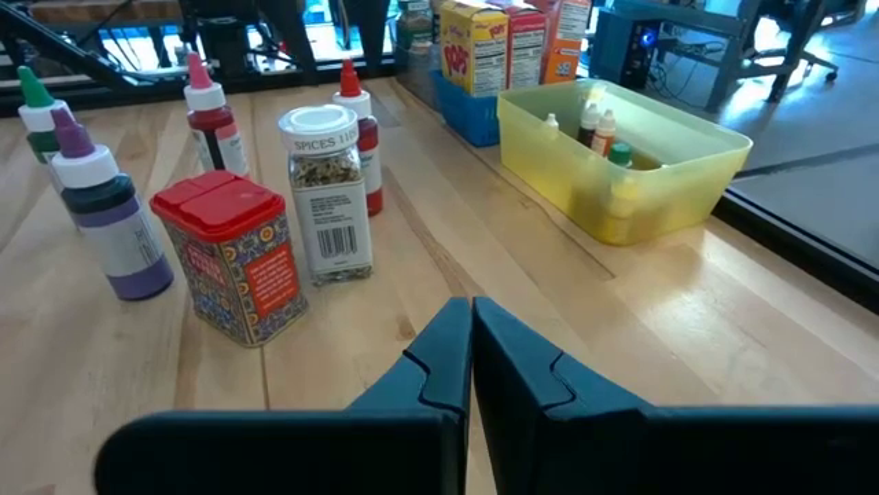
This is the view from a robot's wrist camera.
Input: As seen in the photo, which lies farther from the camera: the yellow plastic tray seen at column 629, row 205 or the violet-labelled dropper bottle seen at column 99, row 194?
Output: the yellow plastic tray
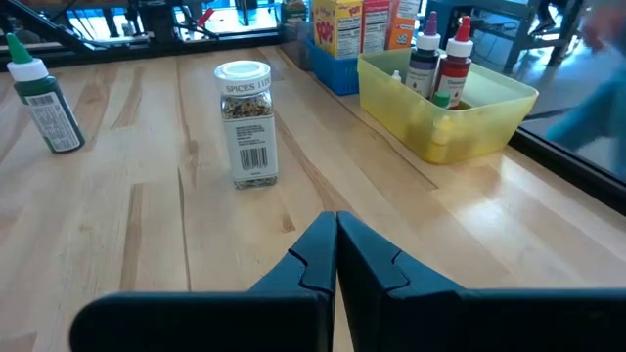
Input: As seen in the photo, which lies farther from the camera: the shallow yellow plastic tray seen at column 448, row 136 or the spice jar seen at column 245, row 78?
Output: the shallow yellow plastic tray
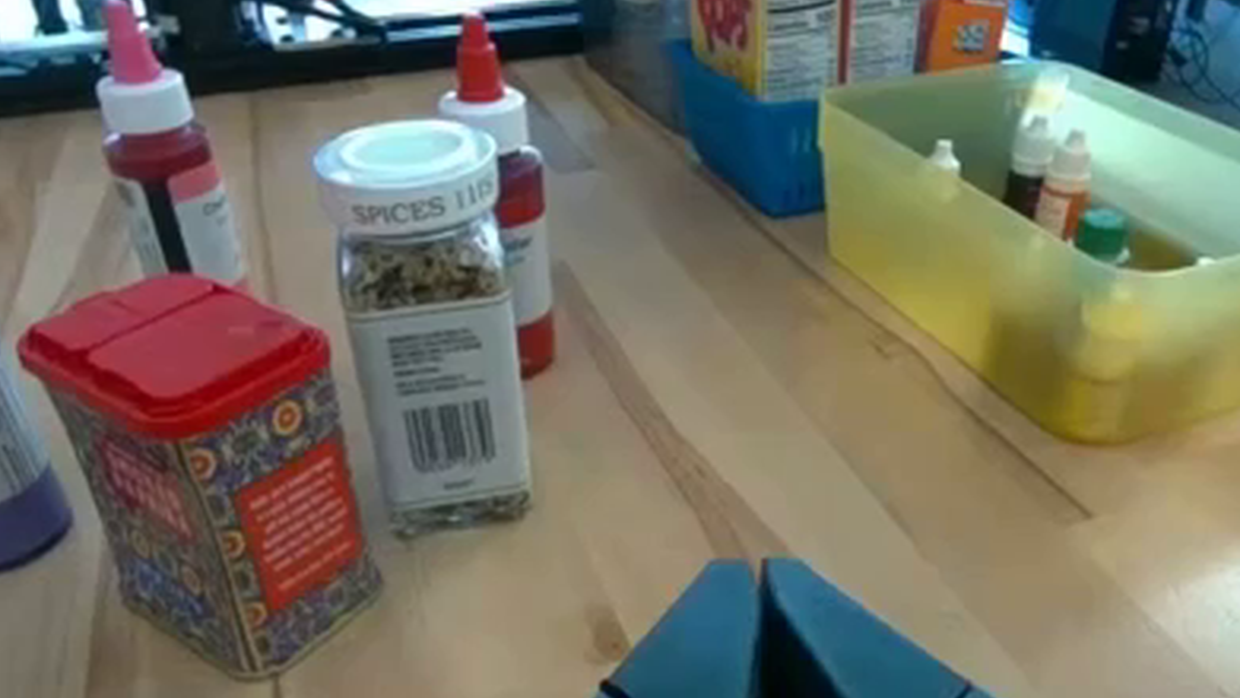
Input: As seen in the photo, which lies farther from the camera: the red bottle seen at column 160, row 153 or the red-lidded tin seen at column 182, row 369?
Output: the red bottle
